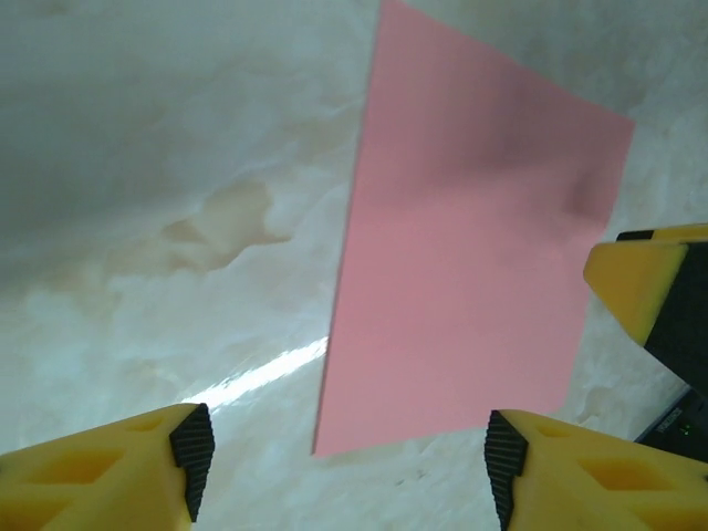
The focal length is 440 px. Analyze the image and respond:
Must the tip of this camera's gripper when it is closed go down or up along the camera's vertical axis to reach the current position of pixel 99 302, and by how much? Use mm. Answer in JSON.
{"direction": "up", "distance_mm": 24}

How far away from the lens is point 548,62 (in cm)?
23.5

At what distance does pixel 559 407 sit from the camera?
29.8cm

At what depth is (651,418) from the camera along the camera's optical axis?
39.1cm

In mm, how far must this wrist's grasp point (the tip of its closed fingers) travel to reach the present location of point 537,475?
38

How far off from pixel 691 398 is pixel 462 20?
0.437m

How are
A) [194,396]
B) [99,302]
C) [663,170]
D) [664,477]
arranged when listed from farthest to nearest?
[663,170] > [194,396] > [99,302] > [664,477]

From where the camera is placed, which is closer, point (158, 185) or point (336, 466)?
point (158, 185)

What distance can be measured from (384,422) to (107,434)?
154mm

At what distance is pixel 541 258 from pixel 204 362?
200 millimetres

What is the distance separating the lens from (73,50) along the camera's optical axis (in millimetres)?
122

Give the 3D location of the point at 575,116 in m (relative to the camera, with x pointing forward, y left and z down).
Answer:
(0.256, -0.136, -0.091)

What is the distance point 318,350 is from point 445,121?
11.9cm

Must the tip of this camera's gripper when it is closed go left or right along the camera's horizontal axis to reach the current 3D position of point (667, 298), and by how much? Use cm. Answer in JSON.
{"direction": "right", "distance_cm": 10.1}

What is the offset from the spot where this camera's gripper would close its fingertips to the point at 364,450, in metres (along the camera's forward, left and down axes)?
(0.112, -0.008, 0.052)

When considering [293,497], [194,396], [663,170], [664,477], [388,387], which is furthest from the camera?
[663,170]

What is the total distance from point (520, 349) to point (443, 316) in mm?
74

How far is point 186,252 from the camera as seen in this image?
0.147 m

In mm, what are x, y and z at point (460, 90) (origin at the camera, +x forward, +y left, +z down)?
(203, -53, -84)

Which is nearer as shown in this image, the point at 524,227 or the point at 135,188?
the point at 135,188

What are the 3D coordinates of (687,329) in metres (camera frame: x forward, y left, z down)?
(0.133, -0.105, 0.018)

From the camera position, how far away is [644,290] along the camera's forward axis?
142 millimetres

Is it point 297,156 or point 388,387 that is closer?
point 297,156

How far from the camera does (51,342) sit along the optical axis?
0.130 metres

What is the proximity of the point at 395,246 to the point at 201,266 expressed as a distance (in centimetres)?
8.6

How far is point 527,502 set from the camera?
77mm

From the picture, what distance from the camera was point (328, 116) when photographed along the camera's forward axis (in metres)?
0.168
